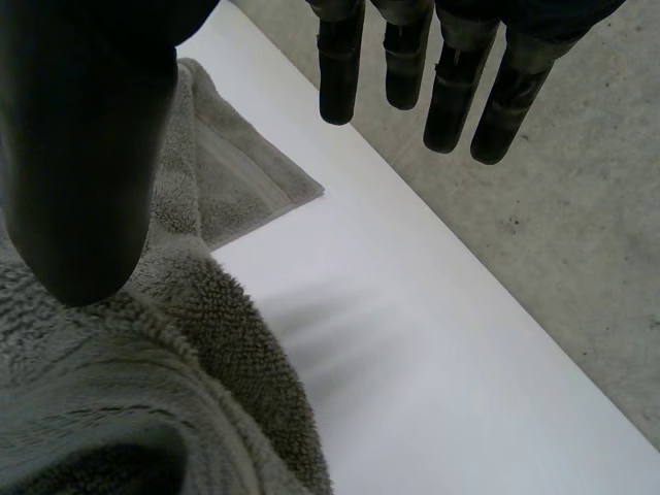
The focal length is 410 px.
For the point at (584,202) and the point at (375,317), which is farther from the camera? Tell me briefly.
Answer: Farther: the point at (584,202)
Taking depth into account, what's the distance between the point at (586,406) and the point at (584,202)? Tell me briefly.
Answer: My estimate is 25.1 cm.
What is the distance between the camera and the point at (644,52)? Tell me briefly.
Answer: About 46.8 cm from the camera.
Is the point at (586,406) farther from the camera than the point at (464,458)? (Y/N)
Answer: Y
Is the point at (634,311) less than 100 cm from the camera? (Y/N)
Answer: Y
